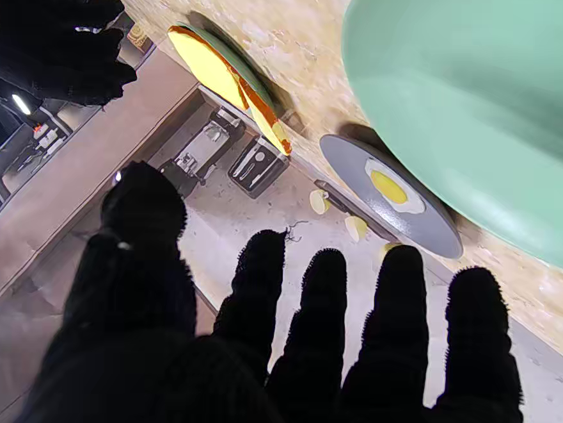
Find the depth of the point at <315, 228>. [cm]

63.6 centimetres

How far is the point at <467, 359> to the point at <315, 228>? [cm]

53.3 centimetres

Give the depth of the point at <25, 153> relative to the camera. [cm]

90.0 centimetres

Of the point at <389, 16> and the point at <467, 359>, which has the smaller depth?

The point at <467, 359>

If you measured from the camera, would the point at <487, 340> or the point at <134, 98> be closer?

The point at <487, 340>

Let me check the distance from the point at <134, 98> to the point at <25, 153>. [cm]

32.5 centimetres

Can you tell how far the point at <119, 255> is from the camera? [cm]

6.7 centimetres

